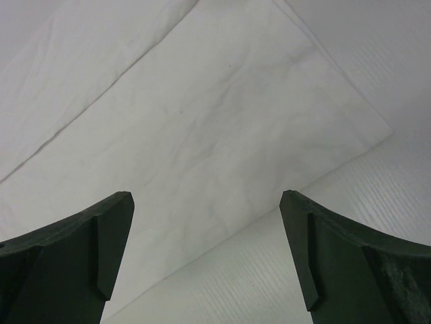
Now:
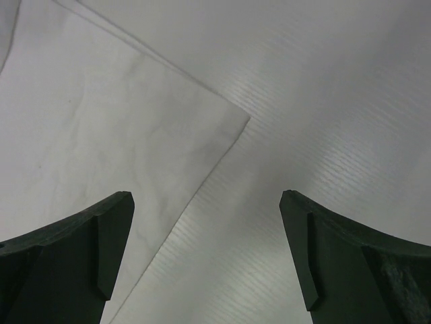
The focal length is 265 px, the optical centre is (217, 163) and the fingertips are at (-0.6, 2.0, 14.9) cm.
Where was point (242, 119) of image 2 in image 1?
[386, 131]
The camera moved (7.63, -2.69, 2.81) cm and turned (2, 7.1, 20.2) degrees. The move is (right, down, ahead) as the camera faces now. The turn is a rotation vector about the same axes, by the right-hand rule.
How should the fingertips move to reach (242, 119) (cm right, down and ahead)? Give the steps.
In image 1: (386, 131)
Lens distortion: small
Without the rotation = (386, 131) rotated by (-2, -7.1, -20.2) degrees = (325, 95)
Shift in x = 325 − 242 = 83 px
Pixels from centre = 325 − 217 = 108 px
Depth = (focal length × move right − pixels from centre × move ahead) / shift = (265 × 7.63 − 108 × 2.81) / 83 = (2021.95 − 303.48) / 83 = 1718.47 / 83 = 20.7 cm
Right of the camera = (x − centre x) × depth / focal length = (242 − 217) × 20.7 / 265 = 2.0 cm
Down from the camera = (y − centre y) × depth / focal length = (119 − 163) × 20.7 / 265 = -3.4 cm
Offset = (right, down, depth) − fingertips = (2.0, -3.4, 20.7) − (-0.6, 2.0, 14.9) = (2.6, -5.4, 5.8) cm
Is that point where the fingertips would close? no
